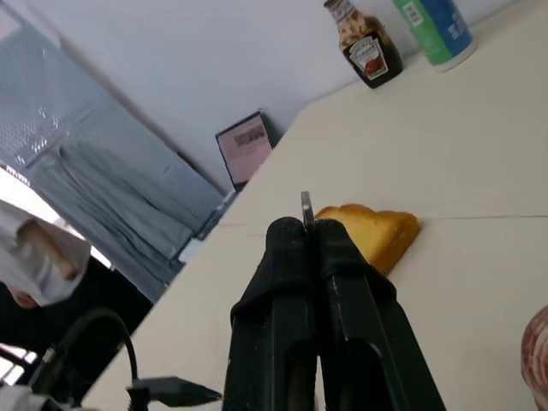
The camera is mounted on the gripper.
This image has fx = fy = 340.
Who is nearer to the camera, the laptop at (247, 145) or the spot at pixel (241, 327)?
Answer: the spot at pixel (241, 327)
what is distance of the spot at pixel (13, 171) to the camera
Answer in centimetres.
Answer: 119 centimetres
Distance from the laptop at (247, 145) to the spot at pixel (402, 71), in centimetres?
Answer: 59 centimetres
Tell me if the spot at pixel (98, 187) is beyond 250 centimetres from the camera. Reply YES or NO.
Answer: NO
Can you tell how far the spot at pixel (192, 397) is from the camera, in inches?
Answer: 9 inches
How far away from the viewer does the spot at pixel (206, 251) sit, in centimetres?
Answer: 64 centimetres
